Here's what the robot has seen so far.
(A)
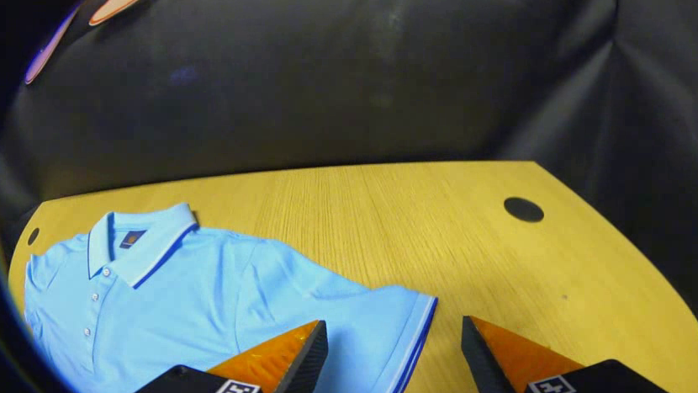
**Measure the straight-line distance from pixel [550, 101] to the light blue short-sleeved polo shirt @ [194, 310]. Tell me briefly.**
approx 61.4 centimetres

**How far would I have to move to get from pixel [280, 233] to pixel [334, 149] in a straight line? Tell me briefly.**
I get 16.2 centimetres.

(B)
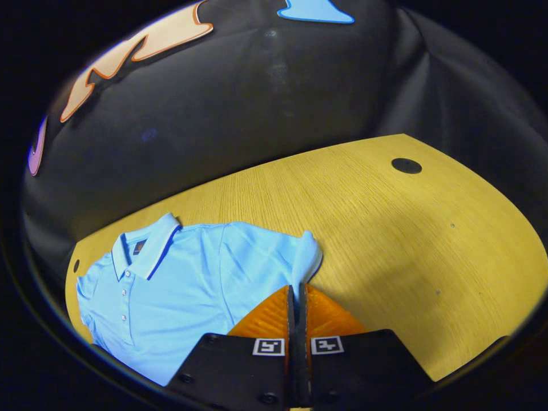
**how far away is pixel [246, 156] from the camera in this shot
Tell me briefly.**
Around 33.5 centimetres.

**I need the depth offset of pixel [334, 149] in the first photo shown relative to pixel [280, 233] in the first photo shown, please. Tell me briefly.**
My estimate is 10.7 centimetres.

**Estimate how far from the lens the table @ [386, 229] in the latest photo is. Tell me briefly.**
The depth is 17.3 centimetres.

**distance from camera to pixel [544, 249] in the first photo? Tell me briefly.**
Its depth is about 22.2 centimetres.

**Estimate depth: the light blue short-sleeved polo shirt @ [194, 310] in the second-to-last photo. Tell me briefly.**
It's 16.7 centimetres away.

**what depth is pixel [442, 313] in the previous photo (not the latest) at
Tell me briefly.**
17.5 centimetres from the camera.

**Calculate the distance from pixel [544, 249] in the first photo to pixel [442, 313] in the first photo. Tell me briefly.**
Roughly 14.8 centimetres in a straight line.

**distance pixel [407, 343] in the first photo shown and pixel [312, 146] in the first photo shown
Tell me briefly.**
Roughly 29.1 centimetres in a straight line.

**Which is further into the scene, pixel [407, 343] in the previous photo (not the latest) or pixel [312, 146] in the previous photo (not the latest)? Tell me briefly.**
That's pixel [312, 146] in the previous photo (not the latest).

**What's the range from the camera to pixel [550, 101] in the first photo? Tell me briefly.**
Estimated at 36.9 centimetres.

